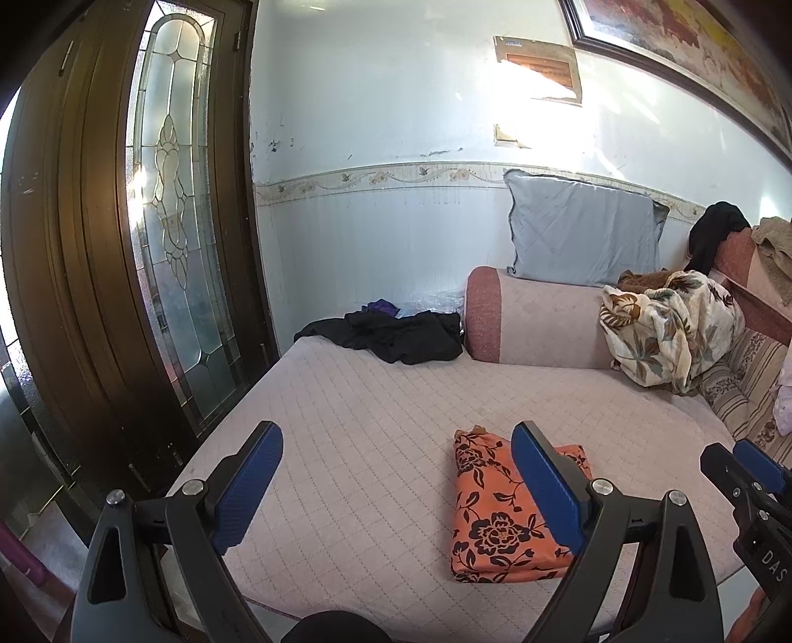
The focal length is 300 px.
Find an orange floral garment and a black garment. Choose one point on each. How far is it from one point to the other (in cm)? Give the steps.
Orange floral garment: at (501, 541), depth ~ 29.1 cm
Black garment: at (419, 338), depth ~ 81.3 cm
Offset in the image plane ~ 25.5 cm
Depth offset = 81.3 - 29.1 = 52.2 cm
Straight-line distance = sqrt(offset in the image plane**2 + depth offset**2) = sqrt(25.5**2 + 52.2**2) = 58.1 cm
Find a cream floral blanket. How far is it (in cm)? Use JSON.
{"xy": [650, 327], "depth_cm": 61.0}
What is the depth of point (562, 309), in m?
0.80
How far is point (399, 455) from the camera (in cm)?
52.3
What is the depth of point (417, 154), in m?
0.94
